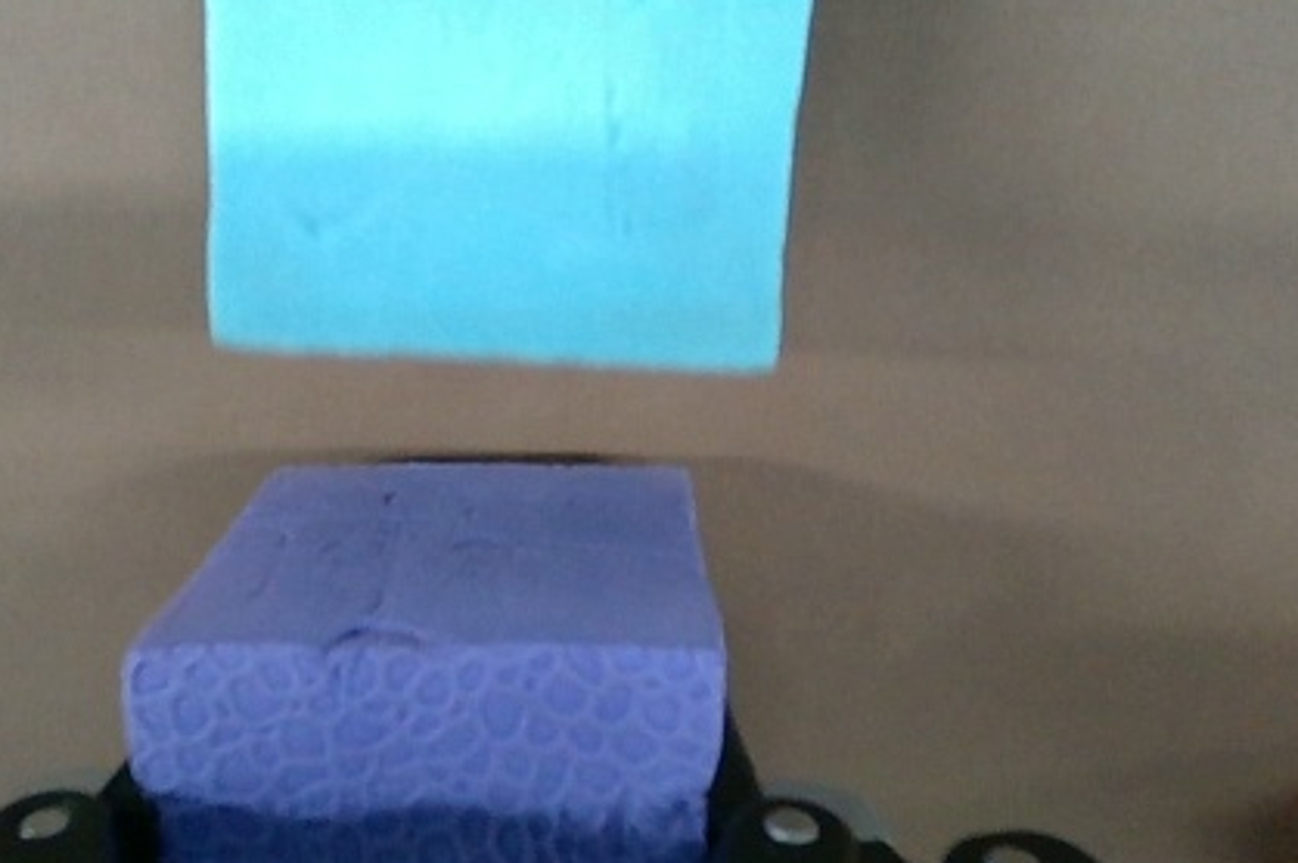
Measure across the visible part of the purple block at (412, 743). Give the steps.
Physical size ≈ 5.7 cm
Edge pixels: (131, 741), (718, 747)
Size in pixels = √((718 - 131)² + (747 - 741)²) = 587 px
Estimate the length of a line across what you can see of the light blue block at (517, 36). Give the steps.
Physical size ≈ 6.1 cm
Edge pixels: (210, 28), (806, 44)
Size in pixels = √((806 - 210)² + (44 - 28)²) = 596 px
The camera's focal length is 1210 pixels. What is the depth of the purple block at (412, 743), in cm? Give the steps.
Distance = focal length × physical size / size in pixels = 1210 × 5.7 / 587 = 11.7 cm
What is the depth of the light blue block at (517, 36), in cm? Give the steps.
Distance = focal length × physical size / size in pixels = 1210 × 6.1 / 596 = 12.4 cm
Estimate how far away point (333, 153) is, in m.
0.13
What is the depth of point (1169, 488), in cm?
18.1
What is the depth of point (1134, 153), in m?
0.17
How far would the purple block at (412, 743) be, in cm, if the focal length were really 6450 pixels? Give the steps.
Distance = focal length × physical size / size in pixels = 6450 × 5.7 / 587 = 62.6 cm
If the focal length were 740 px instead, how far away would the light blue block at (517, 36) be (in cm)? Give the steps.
Distance = focal length × physical size / size in pixels = 740 × 6.1 / 596 = 7.6 cm
